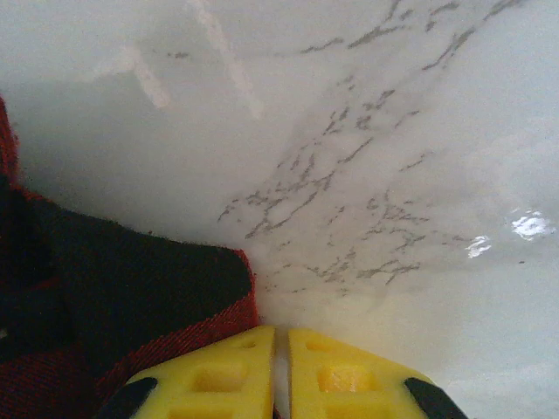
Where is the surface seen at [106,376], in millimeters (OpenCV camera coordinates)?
(-32, 30, 62)

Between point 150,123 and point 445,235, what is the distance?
7.0cm

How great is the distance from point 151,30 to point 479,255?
8.5 centimetres

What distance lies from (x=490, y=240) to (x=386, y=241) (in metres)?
0.021

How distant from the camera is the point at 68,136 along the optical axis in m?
0.083

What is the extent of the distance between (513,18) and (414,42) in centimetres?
1.7

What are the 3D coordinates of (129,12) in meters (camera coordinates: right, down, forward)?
(-0.031, -0.042, 0.072)

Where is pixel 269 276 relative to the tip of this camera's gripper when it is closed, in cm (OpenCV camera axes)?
(-0.3, -2.0, -0.8)

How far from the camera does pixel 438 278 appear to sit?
78 mm

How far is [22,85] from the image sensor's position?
8.1cm

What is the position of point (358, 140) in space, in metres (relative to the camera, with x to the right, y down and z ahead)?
(0.016, -0.015, 0.071)

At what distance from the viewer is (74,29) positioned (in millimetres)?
75

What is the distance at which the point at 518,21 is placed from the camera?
60mm

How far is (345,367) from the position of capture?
70 millimetres

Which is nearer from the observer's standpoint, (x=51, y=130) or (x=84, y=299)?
(x=84, y=299)

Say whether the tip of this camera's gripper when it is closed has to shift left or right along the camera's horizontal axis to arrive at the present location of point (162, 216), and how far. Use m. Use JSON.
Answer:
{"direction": "left", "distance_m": 0.030}

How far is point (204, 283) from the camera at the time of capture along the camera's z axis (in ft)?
0.248

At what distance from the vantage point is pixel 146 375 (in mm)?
65

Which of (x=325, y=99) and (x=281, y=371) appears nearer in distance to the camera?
(x=325, y=99)

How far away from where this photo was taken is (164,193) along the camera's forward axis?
0.084 m

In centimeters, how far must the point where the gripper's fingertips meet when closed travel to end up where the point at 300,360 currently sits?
2.3

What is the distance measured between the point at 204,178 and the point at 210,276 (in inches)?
0.89

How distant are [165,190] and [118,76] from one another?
2.7 centimetres

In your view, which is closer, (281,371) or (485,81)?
(485,81)
